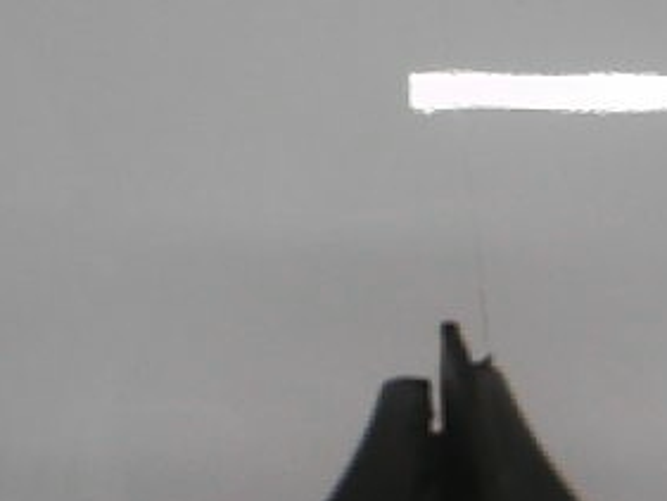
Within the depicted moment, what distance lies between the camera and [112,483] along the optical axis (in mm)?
337

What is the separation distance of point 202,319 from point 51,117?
7.0 cm

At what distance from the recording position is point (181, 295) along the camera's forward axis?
0.330m

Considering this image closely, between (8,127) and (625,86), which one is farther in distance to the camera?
(8,127)

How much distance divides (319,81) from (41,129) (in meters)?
0.079

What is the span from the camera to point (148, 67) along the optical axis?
327 millimetres

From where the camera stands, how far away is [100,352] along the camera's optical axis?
1.098ft

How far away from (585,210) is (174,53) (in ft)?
0.397

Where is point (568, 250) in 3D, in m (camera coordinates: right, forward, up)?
(0.063, 0.312, 0.000)

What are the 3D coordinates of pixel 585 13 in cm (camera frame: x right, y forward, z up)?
(6.8, 30.6, 6.4)

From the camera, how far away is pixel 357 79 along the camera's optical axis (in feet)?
1.039

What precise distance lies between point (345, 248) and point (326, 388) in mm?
39

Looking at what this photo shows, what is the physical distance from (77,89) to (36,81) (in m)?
0.012

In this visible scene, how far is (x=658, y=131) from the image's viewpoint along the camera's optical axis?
1.000ft

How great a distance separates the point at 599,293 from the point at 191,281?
4.40 inches

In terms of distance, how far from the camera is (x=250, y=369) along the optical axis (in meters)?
0.329

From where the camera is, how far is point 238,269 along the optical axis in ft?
1.072

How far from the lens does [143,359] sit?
333mm

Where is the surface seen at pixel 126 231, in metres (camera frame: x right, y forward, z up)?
(-0.057, 0.331, 0.006)
